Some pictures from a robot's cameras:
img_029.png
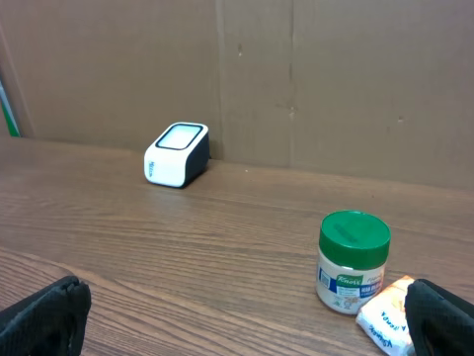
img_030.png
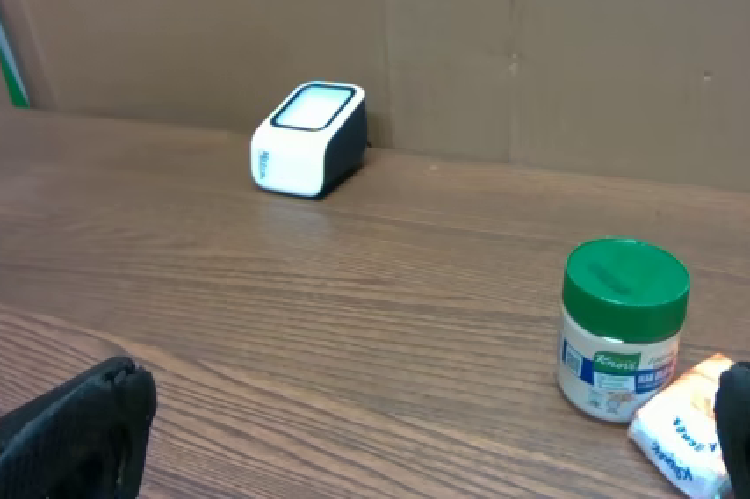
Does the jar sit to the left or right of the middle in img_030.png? right
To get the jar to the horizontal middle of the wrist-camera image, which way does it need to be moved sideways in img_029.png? left
